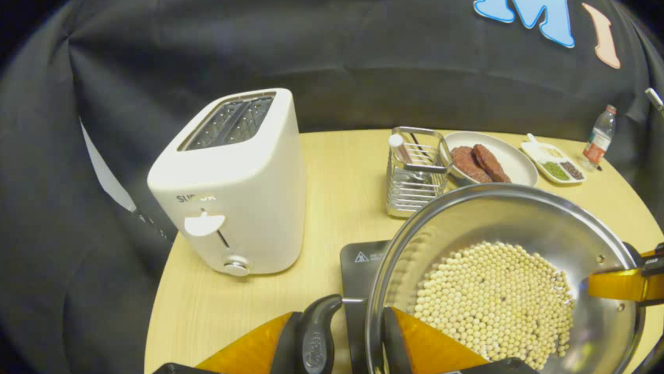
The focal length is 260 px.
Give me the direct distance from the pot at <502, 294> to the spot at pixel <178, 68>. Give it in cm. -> 65.6 centimeters
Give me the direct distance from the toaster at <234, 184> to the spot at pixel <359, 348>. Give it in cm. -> 18.5 centimeters
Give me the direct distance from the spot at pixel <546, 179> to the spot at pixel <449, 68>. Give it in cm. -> 35.0 centimeters
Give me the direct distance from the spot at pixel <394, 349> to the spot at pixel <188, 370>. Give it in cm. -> 9.0 centimeters
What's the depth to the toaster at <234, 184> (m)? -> 0.182 meters
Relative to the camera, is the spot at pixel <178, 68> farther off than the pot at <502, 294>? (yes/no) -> yes
